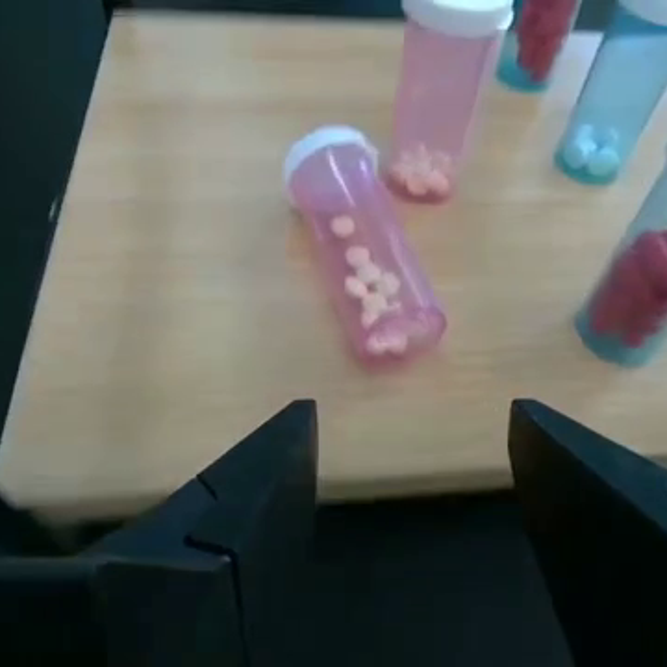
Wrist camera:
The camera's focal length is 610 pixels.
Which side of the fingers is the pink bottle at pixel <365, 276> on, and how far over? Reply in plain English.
0.5 in left to line up with the pink bottle at pixel <365, 276>.
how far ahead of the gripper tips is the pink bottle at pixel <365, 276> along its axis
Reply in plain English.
2.7 in from the fingertips.
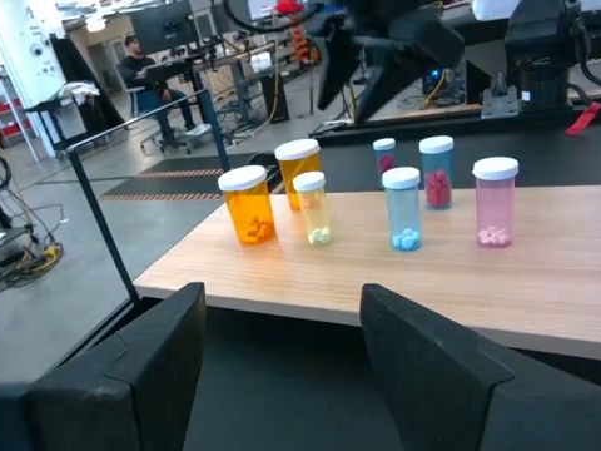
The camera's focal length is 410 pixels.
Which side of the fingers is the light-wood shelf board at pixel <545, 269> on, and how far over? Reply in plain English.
7.1 in right to line up with the light-wood shelf board at pixel <545, 269>.
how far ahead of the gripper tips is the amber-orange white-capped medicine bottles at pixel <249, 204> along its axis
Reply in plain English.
10.6 in from the fingertips.
